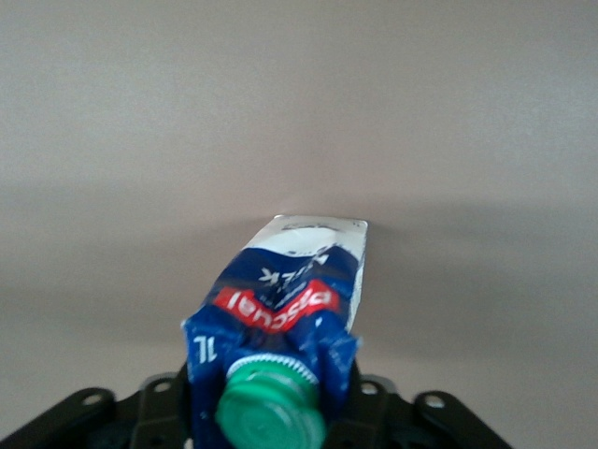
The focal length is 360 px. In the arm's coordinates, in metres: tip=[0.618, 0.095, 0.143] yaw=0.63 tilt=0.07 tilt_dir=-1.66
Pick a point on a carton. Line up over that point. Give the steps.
Carton: pixel (290, 299)
Going straight down, the gripper lands at: (295, 267)
Offset right in the image ≈ 0.008 m
Offset up in the image ≈ 0.040 m, ignoring height (the point only appears below the landing spot because of the viewpoint)
Image right, in the arm's axes = (cos(yaw), sin(yaw)) = (cos(0.63), sin(0.63)) = (0.808, 0.589)
Image up, in the arm's axes = (-sin(yaw), cos(yaw)) = (-0.589, 0.808)
Move = offset right × image right + offset up × image up = 0.008 × (0.808, 0.589) + 0.040 × (-0.589, 0.808) = (-0.017, 0.037) m
New position = tip + move = (0.618, 0.095) + (-0.017, 0.037) = (0.601, 0.132) m
Distance to move = √((-0.017)² + 0.037²) = 0.041 m
Lined up before the move (within 0.02 m)? 0.041 ≥ 0.02, so no
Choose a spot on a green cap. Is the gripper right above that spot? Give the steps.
Green cap: pixel (272, 406)
Going straight down, the gripper lands at: (295, 267)
Offset right in the image ≈ 0.005 m, ignoring height (the point only appears left of the landing spot because of the viewpoint)
Offset up in the image ≈ 0.020 m, ignoring height (the point only appears below the landing spot because of the viewpoint)
Image right, in the arm's axes = (cos(yaw), sin(yaw)) = (cos(0.63), sin(0.63)) = (0.808, 0.589)
Image up, in the arm's axes = (-sin(yaw), cos(yaw)) = (-0.589, 0.808)
Move = offset right × image right + offset up × image up = 0.005 × (0.808, 0.589) + 0.020 × (-0.589, 0.808) = (-0.008, 0.019) m
New position = tip + move = (0.618, 0.095) + (-0.008, 0.019) = (0.610, 0.114) m
Distance to move = √((-0.008)² + 0.019²) = 0.021 m
Lined up (within 0.02 m)? 0.021 ≥ 0.02, so no
